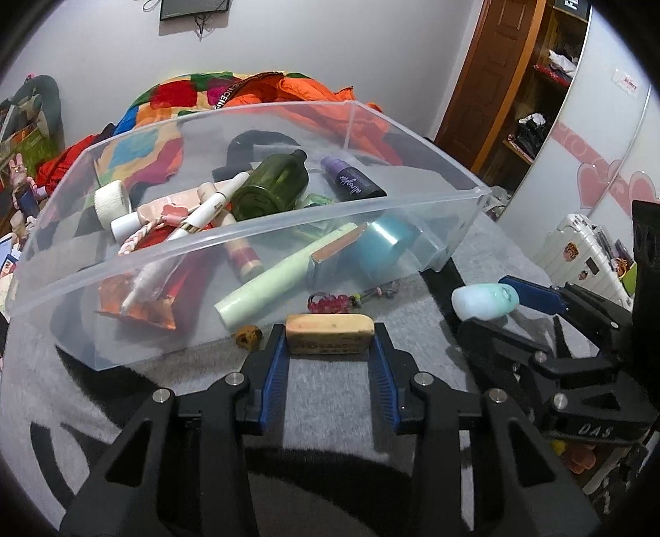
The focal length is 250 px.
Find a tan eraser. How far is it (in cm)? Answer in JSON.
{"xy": [330, 333], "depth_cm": 10.8}
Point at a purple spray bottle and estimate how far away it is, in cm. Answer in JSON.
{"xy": [351, 184], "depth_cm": 19.5}
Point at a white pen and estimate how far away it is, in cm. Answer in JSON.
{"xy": [206, 211], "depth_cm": 13.1}
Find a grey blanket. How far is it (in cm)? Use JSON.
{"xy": [330, 388], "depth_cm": 11.4}
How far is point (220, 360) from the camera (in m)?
0.114
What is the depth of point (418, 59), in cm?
143.4
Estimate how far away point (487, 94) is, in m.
1.384
